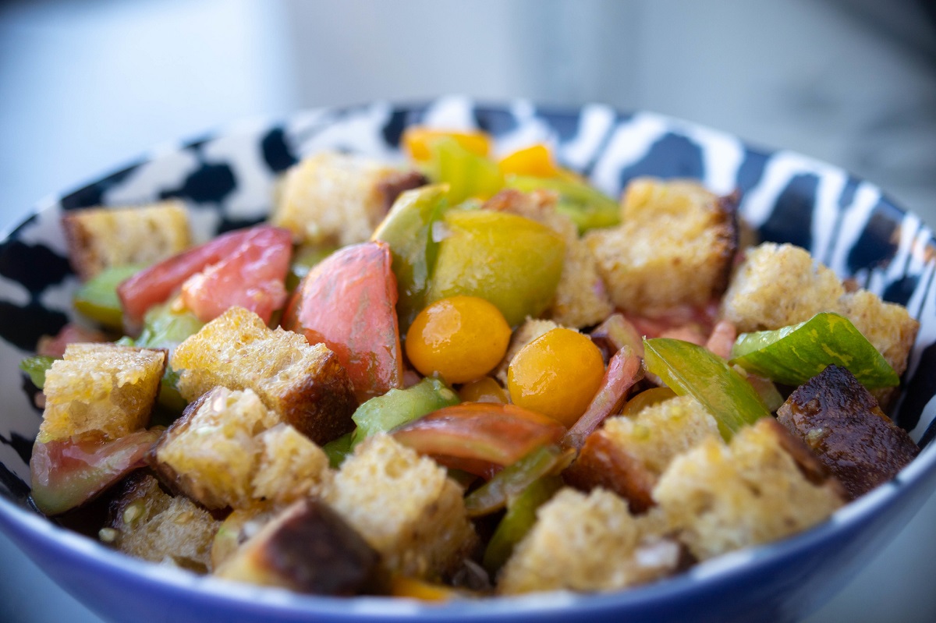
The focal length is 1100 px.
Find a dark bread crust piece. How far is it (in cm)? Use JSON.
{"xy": [848, 430], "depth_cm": 19.9}
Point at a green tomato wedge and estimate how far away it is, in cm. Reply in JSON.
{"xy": [813, 352], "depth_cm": 21.4}
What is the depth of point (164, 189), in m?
0.295
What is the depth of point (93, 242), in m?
0.264
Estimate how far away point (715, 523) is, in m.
0.169
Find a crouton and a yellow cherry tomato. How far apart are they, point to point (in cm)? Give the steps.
Crouton: at (810, 295), depth ~ 22.6 cm
Yellow cherry tomato: at (458, 338), depth ~ 21.5 cm
Difference in the image plane ~ 7.3 cm
Depth difference = 22.6 - 21.5 = 1.1 cm
Straight-line distance = sqrt(difference in the image plane**2 + depth difference**2) = sqrt(7.3**2 + 1.1**2) = 7.4 cm
